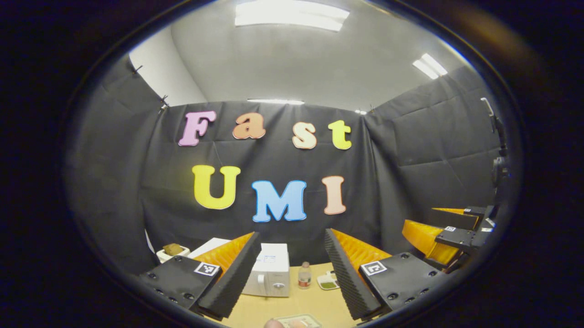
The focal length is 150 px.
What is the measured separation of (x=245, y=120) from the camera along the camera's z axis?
1058mm

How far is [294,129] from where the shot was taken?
1096 millimetres

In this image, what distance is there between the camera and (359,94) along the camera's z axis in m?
2.297

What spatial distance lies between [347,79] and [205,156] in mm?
2559

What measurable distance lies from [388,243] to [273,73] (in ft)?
9.712

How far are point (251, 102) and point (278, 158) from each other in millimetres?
655

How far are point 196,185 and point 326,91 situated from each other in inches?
107.70

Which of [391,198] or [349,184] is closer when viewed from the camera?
[391,198]

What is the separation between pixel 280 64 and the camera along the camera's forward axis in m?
1.797

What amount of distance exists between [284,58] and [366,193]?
239.0 cm

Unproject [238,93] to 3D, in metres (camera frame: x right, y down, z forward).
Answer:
(-1.108, -1.703, 2.453)

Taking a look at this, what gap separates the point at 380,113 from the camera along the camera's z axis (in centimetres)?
103.9

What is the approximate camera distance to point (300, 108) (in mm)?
1193

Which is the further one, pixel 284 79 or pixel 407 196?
pixel 284 79

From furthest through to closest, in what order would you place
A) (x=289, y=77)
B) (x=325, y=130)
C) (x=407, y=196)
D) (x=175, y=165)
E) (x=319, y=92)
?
(x=319, y=92), (x=289, y=77), (x=325, y=130), (x=175, y=165), (x=407, y=196)

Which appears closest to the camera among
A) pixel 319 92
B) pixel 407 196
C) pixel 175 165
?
pixel 407 196

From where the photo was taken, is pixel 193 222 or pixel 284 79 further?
pixel 284 79

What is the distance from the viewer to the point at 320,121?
117.9 centimetres

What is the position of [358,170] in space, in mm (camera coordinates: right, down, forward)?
(541, 27, 1116)

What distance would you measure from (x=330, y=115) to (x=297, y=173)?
0.695m

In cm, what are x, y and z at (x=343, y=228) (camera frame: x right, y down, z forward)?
(38.4, 52.5, 97.1)

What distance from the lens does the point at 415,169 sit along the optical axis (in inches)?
26.87

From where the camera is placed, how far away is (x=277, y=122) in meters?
1.100
